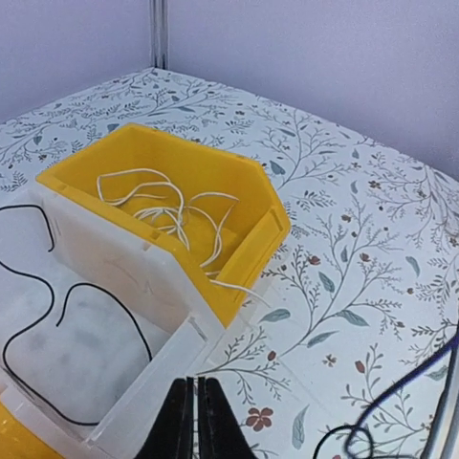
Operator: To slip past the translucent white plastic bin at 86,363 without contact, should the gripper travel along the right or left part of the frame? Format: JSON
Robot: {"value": "right"}
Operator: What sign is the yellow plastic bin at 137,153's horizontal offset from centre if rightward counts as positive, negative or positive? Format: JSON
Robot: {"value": "negative"}
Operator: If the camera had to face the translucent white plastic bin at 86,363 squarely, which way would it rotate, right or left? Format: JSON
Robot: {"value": "left"}
